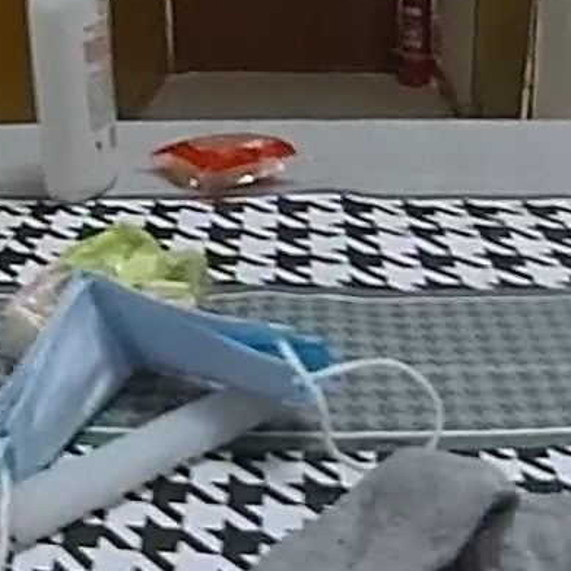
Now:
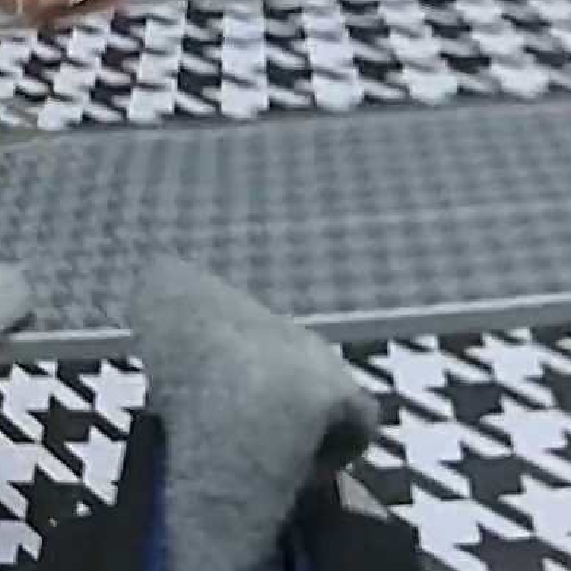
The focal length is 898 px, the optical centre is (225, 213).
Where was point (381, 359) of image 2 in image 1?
[544, 459]
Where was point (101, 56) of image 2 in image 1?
[275, 231]
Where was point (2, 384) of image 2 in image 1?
[261, 465]
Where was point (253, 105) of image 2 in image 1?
[413, 281]
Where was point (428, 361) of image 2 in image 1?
out of view
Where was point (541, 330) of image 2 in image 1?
out of view
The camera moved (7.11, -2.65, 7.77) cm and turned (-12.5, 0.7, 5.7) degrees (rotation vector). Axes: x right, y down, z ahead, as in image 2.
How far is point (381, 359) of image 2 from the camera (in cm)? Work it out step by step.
Match in image 1: (544, 459)
Lens distortion: too large to triangulate
Depth by eye ≈ 21.5 cm
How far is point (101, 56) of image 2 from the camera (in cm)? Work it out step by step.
Match in image 1: (275, 231)
Lens distortion: small
With the camera's turn undone = (275, 231) rotated by (12.5, -0.7, -5.7) degrees = (257, 28)
Disparity in x = 257 − 101 = 156 px
Pixels from centre = 257 − 225 = 32 px
Depth = (focal length × move right − pixels from centre × move ahead) / disparity = (898 × 7.11 − 32 × 7.77) / 156 = (6384.78 − 248.64) / 156 = 6136.14 / 156 = 39.3 cm
